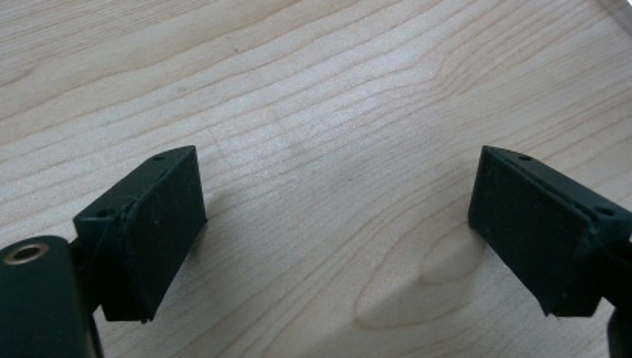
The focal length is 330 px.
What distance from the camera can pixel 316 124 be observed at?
0.112m

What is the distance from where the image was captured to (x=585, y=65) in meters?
0.125

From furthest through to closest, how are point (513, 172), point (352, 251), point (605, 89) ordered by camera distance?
point (605, 89) → point (352, 251) → point (513, 172)

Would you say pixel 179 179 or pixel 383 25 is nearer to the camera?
pixel 179 179

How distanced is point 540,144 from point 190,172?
11.1cm

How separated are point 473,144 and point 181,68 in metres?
0.106

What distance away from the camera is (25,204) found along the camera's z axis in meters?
0.099

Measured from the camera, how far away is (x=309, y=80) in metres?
0.119

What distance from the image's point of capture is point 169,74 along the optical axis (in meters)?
0.119

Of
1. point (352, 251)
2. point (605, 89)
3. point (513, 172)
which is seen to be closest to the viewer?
point (513, 172)

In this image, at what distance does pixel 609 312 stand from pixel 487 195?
4.8cm

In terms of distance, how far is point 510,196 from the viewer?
0.072m

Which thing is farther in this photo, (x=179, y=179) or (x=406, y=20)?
(x=406, y=20)

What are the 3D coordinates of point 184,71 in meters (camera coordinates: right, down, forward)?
(-0.048, -0.039, 0.120)

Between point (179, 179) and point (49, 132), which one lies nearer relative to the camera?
point (179, 179)

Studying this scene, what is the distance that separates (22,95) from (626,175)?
0.205 m

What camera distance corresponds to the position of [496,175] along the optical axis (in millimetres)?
77

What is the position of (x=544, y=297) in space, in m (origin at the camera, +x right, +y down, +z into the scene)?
(0.044, 0.023, 0.063)

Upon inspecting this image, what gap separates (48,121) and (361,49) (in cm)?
11.2

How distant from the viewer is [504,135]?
0.367ft

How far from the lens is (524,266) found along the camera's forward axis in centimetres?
6.8

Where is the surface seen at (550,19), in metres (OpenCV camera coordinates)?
(0.096, -0.066, 0.134)

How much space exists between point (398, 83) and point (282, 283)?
3.13 inches
